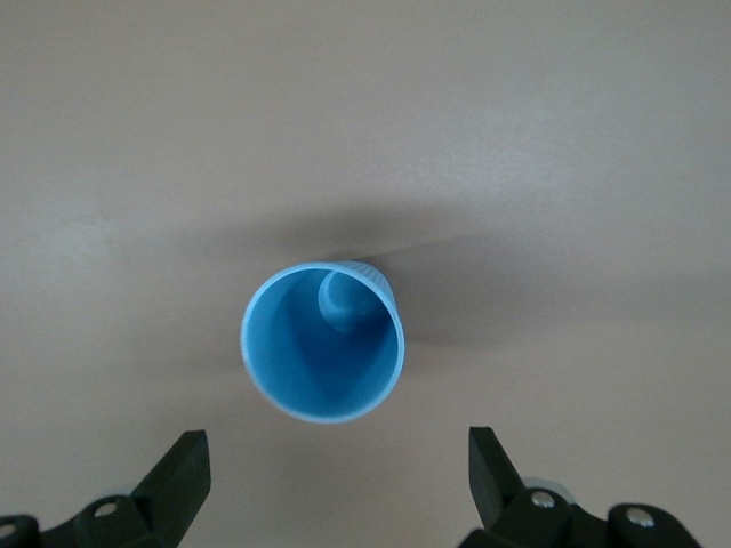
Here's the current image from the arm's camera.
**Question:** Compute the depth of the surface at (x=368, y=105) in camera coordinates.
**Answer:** 30.3 cm

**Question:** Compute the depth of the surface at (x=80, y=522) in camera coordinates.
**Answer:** 10.0 cm

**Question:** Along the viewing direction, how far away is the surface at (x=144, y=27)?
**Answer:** 31.3 cm

